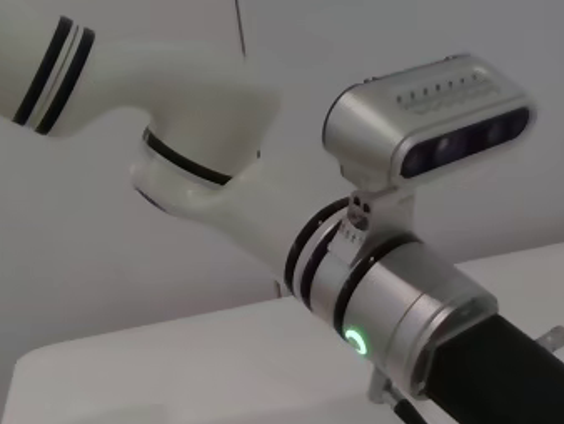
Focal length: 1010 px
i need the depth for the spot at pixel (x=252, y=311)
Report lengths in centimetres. 81.6 centimetres
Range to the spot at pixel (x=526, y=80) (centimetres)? 83.5 centimetres
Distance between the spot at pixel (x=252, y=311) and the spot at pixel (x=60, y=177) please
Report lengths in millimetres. 181 millimetres
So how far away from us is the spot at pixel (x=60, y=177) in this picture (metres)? 0.796 metres
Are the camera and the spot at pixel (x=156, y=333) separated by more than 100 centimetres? No
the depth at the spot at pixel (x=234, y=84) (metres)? 0.500 metres
